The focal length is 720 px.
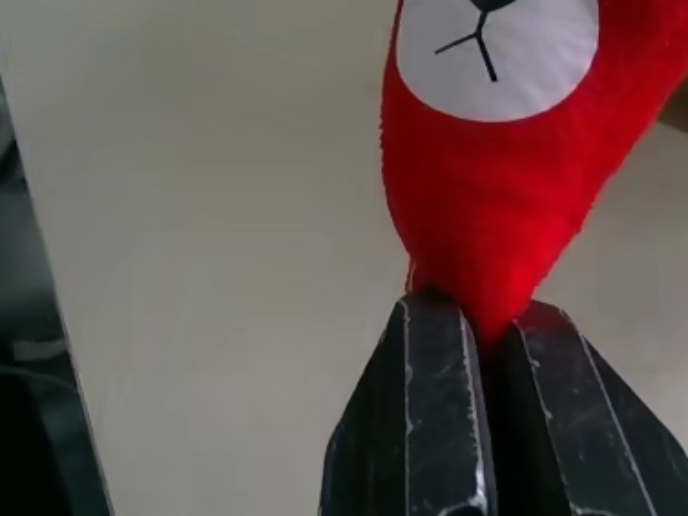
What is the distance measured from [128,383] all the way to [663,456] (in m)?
0.164

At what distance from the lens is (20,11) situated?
258 millimetres

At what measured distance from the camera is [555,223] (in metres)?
0.084

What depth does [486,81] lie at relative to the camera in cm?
8.3

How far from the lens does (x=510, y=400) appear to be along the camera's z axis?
0.244ft

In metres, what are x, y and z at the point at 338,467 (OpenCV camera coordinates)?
(0.000, 0.018, 0.064)

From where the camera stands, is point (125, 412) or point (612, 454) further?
point (125, 412)

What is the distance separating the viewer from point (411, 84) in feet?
0.287

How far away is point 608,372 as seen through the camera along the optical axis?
2.79 inches

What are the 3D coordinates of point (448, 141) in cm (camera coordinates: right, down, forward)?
(1.2, -1.4, 8.4)

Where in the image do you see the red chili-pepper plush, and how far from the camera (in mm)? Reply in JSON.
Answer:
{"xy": [570, 62], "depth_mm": 81}

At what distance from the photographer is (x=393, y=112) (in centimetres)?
9.0

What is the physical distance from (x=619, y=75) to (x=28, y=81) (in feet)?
0.710

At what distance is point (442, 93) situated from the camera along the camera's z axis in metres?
0.085

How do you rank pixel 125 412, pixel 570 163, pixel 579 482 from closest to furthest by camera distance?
1. pixel 579 482
2. pixel 570 163
3. pixel 125 412

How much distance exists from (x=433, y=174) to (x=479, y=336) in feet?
0.065

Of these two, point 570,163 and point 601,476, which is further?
point 570,163
